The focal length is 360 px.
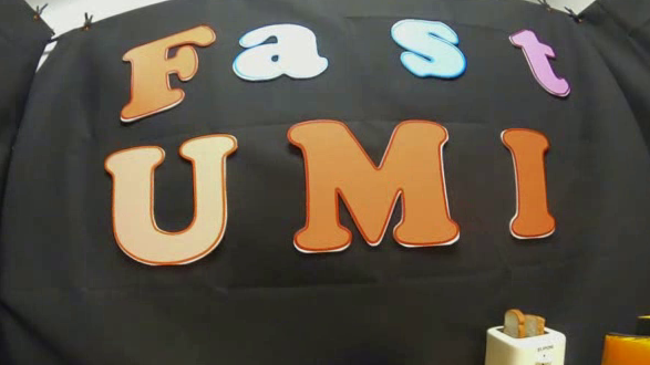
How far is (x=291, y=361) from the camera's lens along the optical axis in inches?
24.84

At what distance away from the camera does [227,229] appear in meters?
0.664

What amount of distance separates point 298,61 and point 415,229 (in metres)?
0.509

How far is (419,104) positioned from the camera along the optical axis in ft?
2.720

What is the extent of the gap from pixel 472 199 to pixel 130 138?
804 mm

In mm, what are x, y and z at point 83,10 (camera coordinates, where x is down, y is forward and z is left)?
(-755, 892, 772)

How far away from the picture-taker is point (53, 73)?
0.777 m

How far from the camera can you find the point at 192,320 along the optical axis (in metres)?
0.609

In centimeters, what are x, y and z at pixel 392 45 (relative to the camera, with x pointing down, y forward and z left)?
(-41.4, 86.5, -18.8)

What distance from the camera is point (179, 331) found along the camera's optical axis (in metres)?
0.599

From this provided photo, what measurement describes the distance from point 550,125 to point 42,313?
1.437 metres

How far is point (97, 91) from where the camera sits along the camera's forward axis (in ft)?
2.485

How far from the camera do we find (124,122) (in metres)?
0.728

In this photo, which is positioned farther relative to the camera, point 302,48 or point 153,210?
point 302,48

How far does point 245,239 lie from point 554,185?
784 millimetres

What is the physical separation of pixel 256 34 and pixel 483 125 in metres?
0.621

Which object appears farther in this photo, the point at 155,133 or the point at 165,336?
the point at 155,133

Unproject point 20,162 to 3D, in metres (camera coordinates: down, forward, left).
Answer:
(-0.108, 0.651, 0.748)

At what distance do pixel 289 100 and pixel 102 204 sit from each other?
48.5 cm

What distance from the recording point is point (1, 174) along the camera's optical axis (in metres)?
0.622

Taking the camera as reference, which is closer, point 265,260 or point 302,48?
point 265,260
